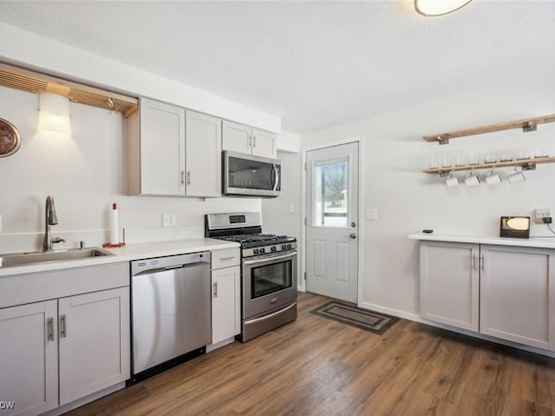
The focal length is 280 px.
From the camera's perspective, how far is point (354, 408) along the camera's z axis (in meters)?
1.73

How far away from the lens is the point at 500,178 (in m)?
2.52

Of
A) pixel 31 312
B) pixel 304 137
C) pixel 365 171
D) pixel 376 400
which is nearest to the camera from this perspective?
pixel 31 312

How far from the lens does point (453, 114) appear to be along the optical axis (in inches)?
111

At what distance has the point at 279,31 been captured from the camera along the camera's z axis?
1.79 m

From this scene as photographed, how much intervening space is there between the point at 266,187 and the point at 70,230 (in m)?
1.85

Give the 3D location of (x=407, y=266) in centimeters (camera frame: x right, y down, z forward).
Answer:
(144, 65, 310)

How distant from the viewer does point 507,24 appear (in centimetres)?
174

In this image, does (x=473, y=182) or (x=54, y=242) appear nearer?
(x=54, y=242)

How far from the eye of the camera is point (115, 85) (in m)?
2.11

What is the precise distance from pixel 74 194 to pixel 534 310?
3.76 metres

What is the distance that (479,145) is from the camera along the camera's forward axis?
2.67m

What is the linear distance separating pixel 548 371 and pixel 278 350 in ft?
6.69

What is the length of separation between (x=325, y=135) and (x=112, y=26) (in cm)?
272

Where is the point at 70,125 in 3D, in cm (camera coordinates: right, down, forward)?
(-166, -66, 218)

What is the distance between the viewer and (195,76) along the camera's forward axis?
237 cm

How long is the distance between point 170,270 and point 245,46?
1719 millimetres

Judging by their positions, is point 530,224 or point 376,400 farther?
point 530,224

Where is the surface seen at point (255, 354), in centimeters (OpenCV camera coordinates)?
(-19, 125, 235)

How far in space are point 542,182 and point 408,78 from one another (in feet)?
4.67

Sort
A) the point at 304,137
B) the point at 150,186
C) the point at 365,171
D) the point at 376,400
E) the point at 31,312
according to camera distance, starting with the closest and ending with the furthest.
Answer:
the point at 31,312, the point at 376,400, the point at 150,186, the point at 365,171, the point at 304,137

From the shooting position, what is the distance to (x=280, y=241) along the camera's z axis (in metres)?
2.86

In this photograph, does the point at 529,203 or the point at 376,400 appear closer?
the point at 376,400
